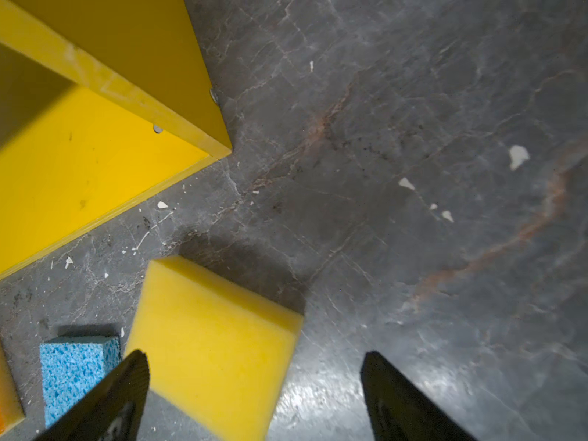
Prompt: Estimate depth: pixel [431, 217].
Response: 6 inches

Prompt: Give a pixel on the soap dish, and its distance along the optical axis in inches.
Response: soap dish not visible

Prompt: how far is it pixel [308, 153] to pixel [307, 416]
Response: 6 inches

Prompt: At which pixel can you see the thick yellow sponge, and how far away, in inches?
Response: [212, 344], 5 inches

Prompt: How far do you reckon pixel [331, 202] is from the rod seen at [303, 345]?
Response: not in view

